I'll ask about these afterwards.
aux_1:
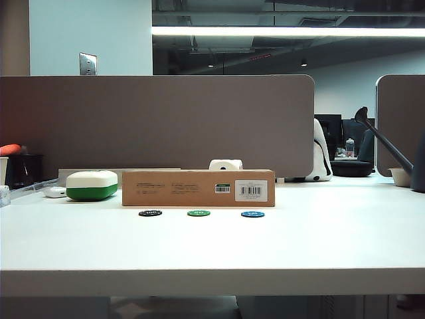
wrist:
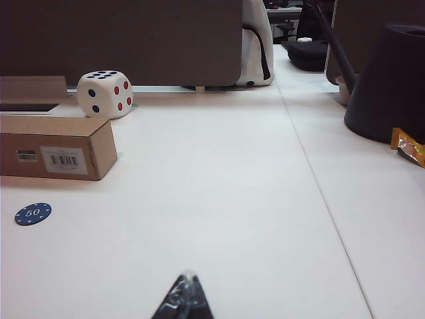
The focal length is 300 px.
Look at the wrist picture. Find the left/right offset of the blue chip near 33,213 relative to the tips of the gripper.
21.1 cm to the left
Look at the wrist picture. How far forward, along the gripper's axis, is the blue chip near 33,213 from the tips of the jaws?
20.5 cm
